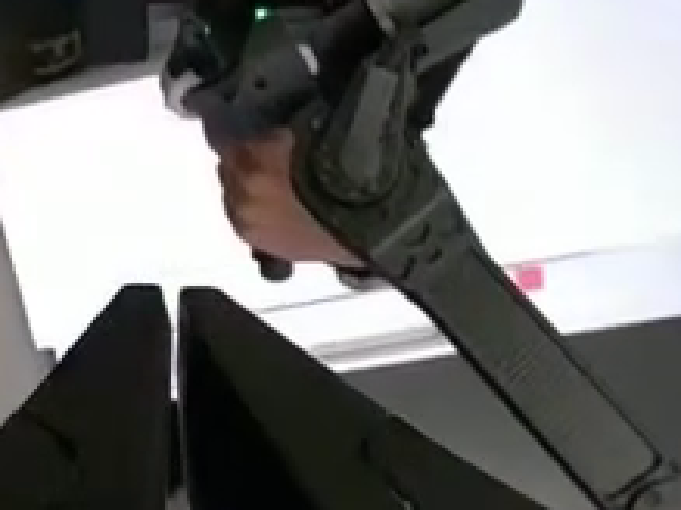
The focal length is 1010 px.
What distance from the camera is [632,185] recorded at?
3229mm

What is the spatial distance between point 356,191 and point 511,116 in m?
2.664

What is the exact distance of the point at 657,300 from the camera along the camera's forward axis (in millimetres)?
3348

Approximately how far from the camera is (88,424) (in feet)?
0.235

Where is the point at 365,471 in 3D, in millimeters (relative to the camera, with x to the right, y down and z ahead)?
(1, 14, 70)

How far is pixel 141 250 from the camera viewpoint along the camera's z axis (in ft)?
9.593

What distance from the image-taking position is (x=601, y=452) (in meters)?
0.574

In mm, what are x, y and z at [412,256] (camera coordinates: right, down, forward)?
(34, 0, 547)

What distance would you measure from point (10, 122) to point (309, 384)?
9.404 feet

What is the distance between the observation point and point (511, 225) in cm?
322.7

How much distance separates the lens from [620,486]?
22.71 inches

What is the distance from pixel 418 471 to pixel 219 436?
0.023 meters

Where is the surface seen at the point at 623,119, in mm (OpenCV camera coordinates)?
(793, -401, 3171)

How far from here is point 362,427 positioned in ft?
0.250

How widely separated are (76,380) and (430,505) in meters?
0.029

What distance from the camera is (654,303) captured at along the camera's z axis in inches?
131.92

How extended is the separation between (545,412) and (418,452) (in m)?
0.508

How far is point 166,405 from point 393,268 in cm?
46.6
